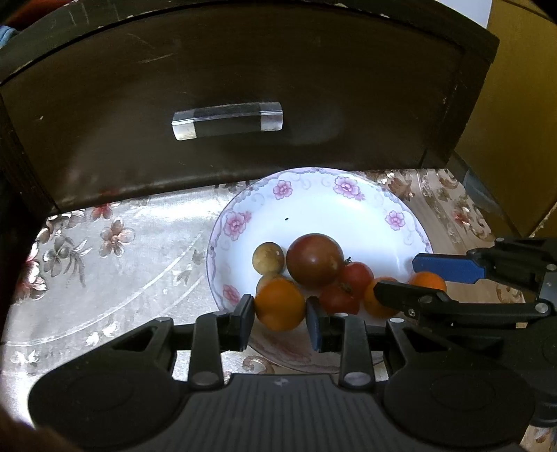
At what distance from the camera does the dark tomato at pixel (357, 275) appear? (Unit: centimetres) Return JSON.
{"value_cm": 18.2}
What's the actual width across the smooth round orange fruit at pixel (279, 303)? (Unit: centimetres) Return JSON.
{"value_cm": 2.8}
